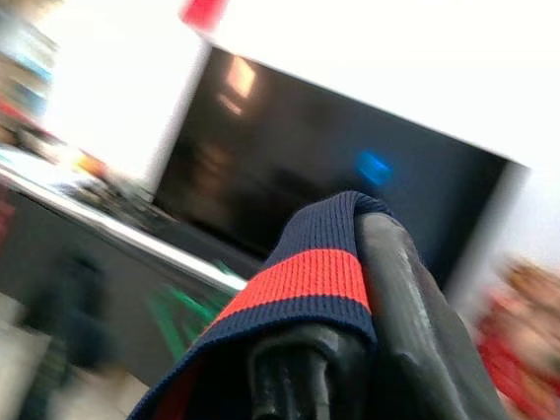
[INFO] camera range to pixel (559, 314) (cm): 95.3
[INFO] dist pixel (399, 411) to pixel (559, 314) (cm): 111.8
[INFO] estimated depth of pixel (399, 411) (cm): 7.0
